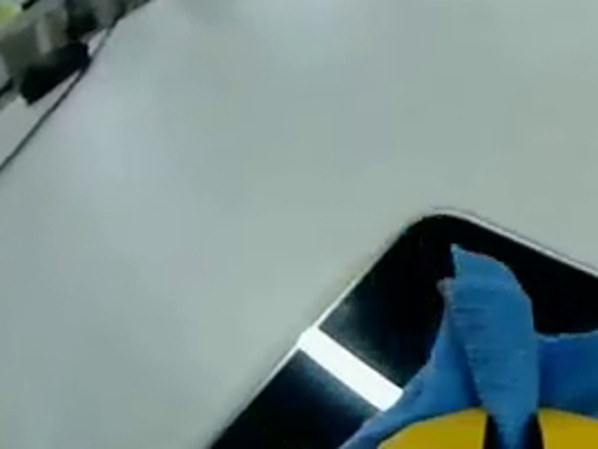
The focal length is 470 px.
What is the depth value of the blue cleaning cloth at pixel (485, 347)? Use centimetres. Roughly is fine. about 11 centimetres
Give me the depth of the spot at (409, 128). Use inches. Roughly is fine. about 9 inches
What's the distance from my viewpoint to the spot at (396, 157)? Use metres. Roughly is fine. about 0.22 metres
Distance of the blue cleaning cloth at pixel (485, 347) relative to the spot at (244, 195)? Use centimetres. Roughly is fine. about 15 centimetres
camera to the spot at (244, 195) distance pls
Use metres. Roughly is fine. about 0.24 metres
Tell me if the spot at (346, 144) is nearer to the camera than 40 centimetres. yes
